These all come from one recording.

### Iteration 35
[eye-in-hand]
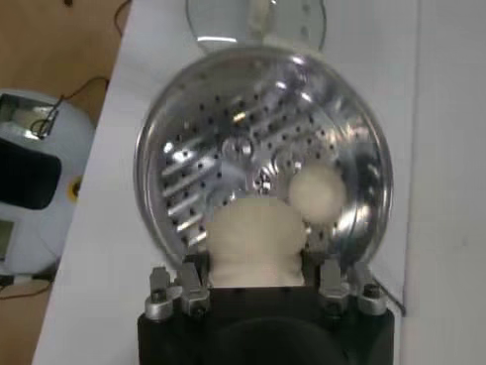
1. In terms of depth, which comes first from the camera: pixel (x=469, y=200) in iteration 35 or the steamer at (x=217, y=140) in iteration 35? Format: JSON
{"value": "steamer at (x=217, y=140) in iteration 35"}

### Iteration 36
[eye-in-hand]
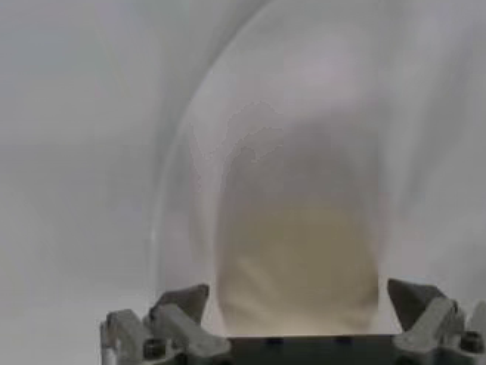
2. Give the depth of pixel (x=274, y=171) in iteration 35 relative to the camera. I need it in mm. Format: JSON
{"value_mm": 432}
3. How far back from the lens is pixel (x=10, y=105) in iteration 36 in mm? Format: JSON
{"value_mm": 267}
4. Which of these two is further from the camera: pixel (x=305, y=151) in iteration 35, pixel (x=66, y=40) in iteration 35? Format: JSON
{"value": "pixel (x=66, y=40) in iteration 35"}
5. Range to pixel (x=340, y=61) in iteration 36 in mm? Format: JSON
{"value_mm": 238}
